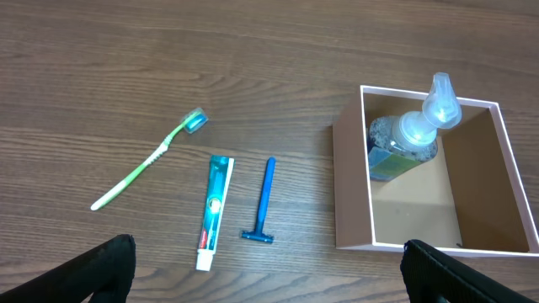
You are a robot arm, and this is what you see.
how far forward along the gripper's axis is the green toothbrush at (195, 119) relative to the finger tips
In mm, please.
The green toothbrush at (195, 119): 297 mm.

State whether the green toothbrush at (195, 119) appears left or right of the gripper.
It's left for the green toothbrush at (195, 119).

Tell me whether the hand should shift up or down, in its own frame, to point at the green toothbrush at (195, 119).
It's down in the gripper's frame.

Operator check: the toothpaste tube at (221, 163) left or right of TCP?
That's left.

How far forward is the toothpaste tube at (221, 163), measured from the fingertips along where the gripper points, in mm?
Around 256 mm forward.

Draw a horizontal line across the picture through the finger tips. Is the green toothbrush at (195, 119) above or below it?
In the picture, the green toothbrush at (195, 119) is above the finger tips.

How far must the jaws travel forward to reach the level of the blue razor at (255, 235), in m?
Something like 0.189 m.

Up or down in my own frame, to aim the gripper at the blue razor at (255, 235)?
For pointing at the blue razor at (255, 235), the required vertical shift in the gripper's own frame is down.

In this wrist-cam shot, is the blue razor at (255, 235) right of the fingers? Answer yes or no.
no

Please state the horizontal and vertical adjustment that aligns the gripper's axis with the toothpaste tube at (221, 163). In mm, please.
It's 66 mm left and 105 mm down in the gripper's frame.

